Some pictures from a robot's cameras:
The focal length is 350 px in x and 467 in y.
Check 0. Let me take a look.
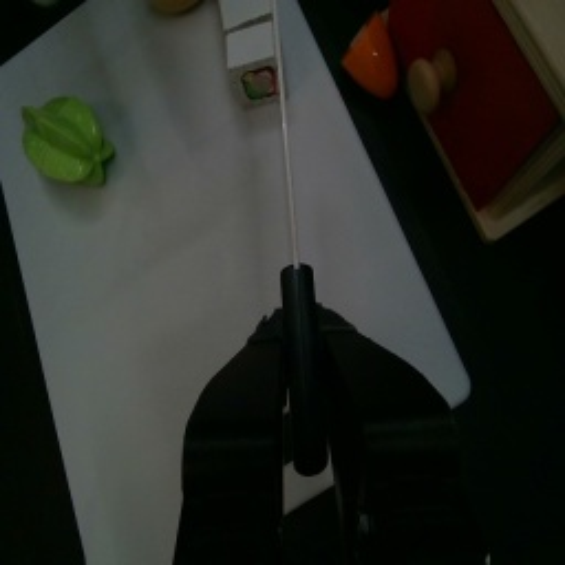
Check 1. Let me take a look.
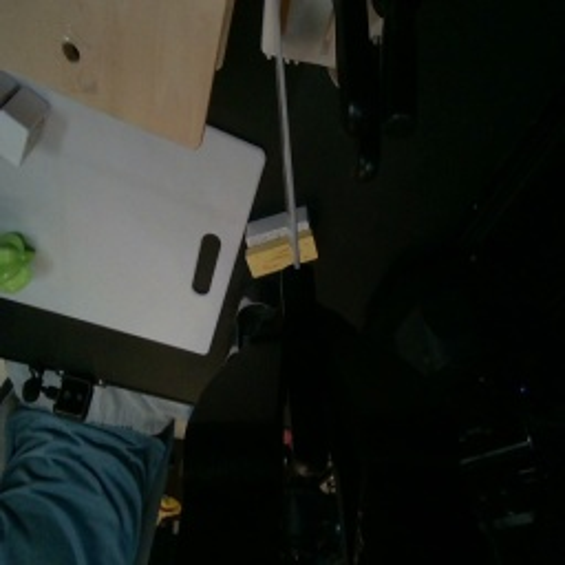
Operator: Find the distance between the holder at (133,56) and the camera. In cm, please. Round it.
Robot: 19
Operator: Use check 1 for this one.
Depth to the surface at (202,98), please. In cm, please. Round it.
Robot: 21
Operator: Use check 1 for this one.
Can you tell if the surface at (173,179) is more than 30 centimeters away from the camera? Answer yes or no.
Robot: yes
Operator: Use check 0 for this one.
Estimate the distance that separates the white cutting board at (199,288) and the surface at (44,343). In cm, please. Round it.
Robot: 12
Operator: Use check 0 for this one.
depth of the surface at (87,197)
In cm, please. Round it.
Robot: 27
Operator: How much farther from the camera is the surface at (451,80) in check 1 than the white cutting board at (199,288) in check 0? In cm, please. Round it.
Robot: 6
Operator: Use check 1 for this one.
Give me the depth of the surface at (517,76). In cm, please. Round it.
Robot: 30
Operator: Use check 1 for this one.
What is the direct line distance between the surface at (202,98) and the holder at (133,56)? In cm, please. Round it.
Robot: 4
